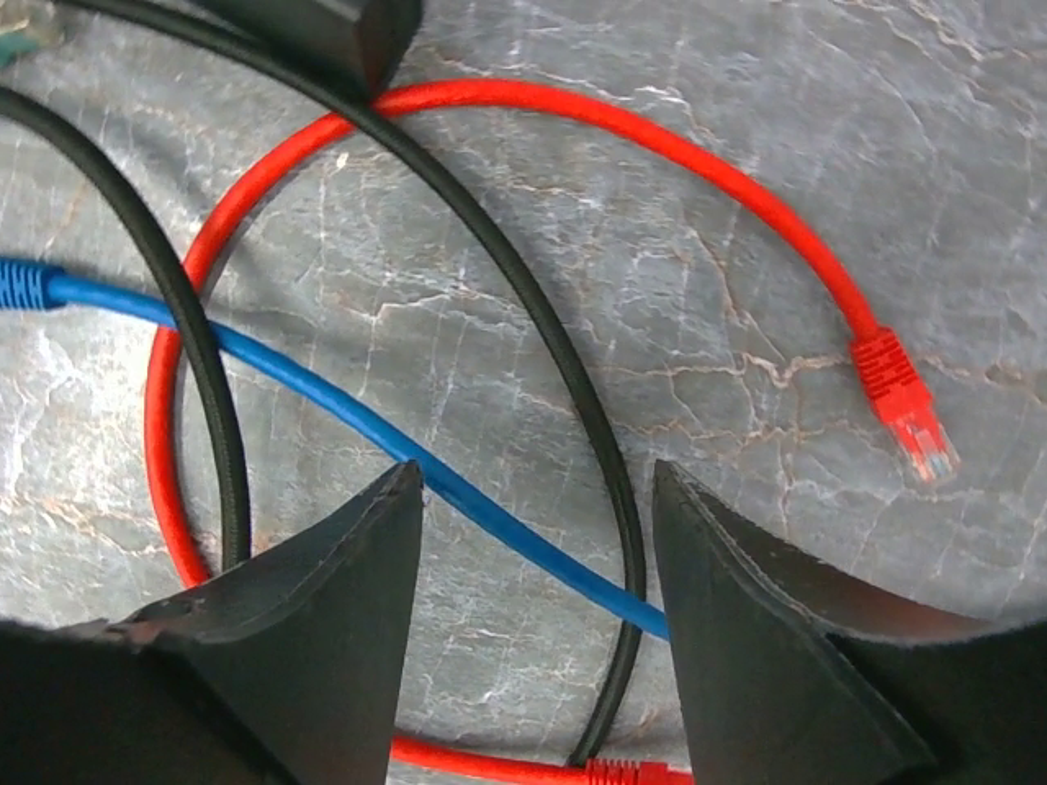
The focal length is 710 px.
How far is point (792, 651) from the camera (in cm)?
6.6
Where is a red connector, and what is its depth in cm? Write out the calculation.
Location: (895, 388)
Endpoints: (882, 421), (929, 393)
Size in the image = √((929 − 882)² + (421 − 393)²) = 55 px
Physical size ≈ 1.3 cm
Distance = focal length × physical size ÷ size in the image = 710 × 1.3 ÷ 55 = 16.8 cm
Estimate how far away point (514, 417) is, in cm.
18.6
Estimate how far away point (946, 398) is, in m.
0.187
